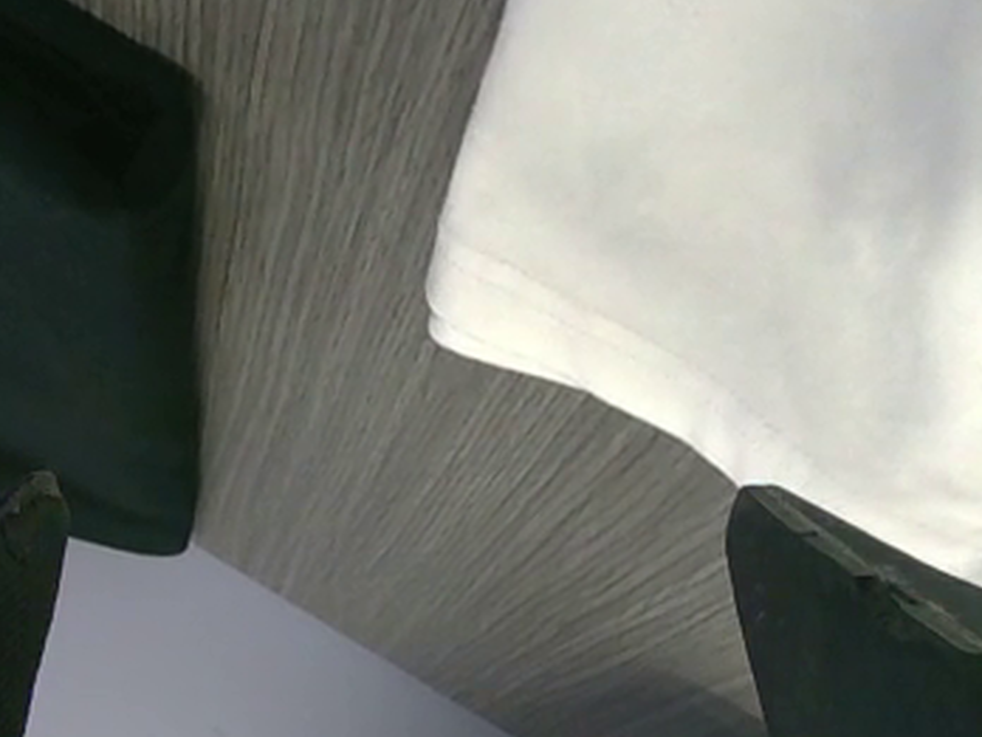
Input: Determine whether the white t-shirt near <895, 159> is positioned to the right of the gripper in the frame. Write 1 for yes and 0 for no.
Output: 1
Input: the depth at the white t-shirt near <895, 159>?
Output: The camera depth at the white t-shirt near <895, 159> is 16.2cm.
